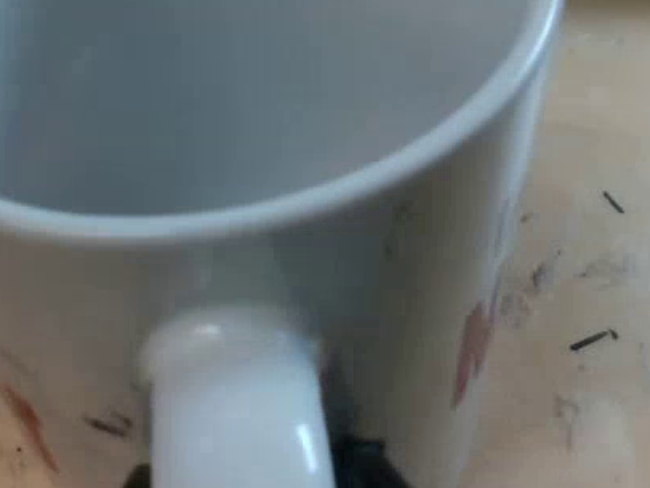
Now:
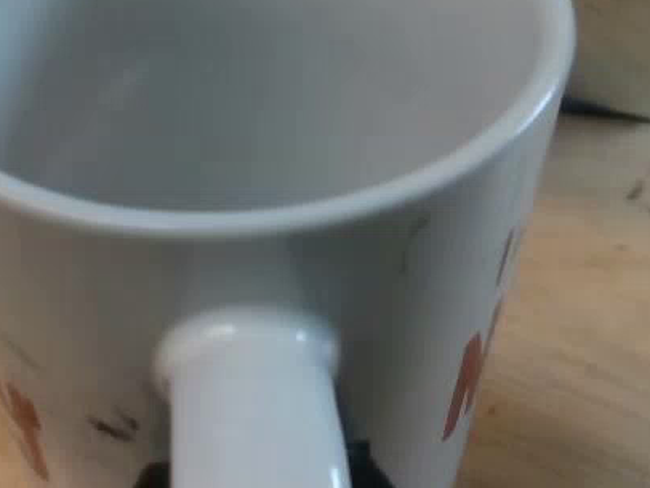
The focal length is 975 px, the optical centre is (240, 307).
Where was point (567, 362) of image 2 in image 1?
out of view
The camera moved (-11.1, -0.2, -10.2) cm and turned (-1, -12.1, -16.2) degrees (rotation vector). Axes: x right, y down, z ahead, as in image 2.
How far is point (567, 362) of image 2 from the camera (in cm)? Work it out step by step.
In image 1: out of view, so can't triangulate
Estimated depth ≈ 29.6 cm
